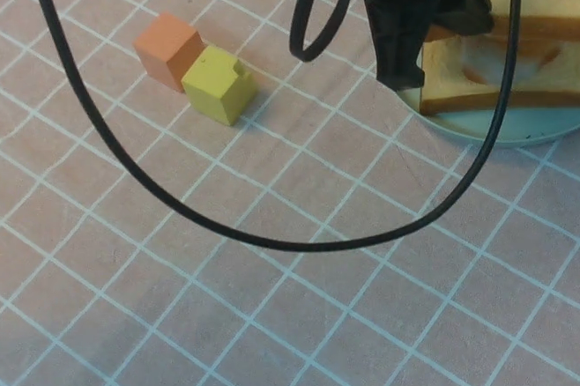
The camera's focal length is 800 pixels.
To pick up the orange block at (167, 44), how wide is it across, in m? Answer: about 0.042 meters
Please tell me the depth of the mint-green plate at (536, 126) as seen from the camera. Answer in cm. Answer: about 55.3 centimeters
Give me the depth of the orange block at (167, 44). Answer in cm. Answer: about 56.7 centimeters
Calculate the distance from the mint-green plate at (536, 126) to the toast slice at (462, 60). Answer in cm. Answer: about 6.9 centimeters
